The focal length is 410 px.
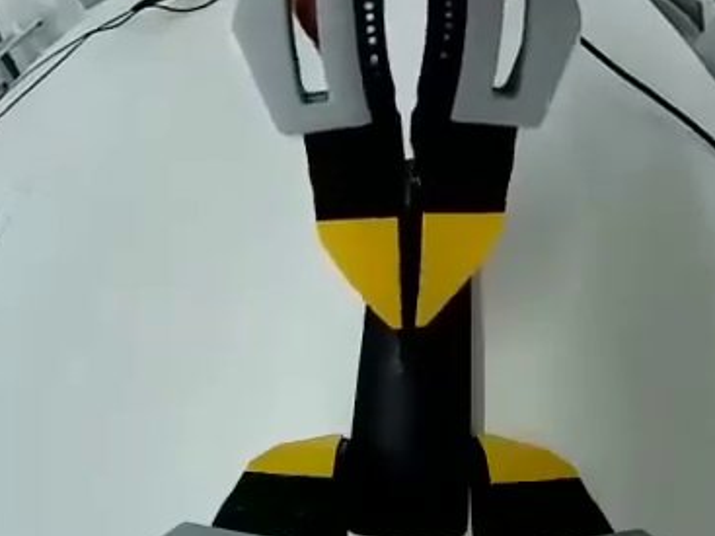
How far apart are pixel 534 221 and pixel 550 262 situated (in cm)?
2.2

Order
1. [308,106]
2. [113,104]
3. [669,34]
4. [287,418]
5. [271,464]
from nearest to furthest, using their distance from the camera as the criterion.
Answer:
1. [271,464]
2. [308,106]
3. [287,418]
4. [669,34]
5. [113,104]

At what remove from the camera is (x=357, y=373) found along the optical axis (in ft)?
0.49

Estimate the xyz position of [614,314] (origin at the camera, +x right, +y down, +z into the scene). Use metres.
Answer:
(0.098, 0.020, 0.136)

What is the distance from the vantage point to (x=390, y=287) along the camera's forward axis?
0.502ft

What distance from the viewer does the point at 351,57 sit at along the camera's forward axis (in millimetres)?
101

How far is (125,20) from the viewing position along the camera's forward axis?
1.817 ft

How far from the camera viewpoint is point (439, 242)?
0.450 ft

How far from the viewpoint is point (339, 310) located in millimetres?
166

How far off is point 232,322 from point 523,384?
0.12m

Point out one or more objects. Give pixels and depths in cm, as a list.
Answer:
- round white bench (102, 318): 19.3 cm

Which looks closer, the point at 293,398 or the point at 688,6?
the point at 293,398

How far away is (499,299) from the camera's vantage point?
15.2 cm

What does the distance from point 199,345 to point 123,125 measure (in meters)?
0.25

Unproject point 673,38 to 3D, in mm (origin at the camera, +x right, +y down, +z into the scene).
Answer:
(262, -192, 231)

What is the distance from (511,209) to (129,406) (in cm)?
19.6

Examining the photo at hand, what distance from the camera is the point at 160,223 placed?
0.724 feet

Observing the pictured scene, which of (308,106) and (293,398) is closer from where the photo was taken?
(308,106)
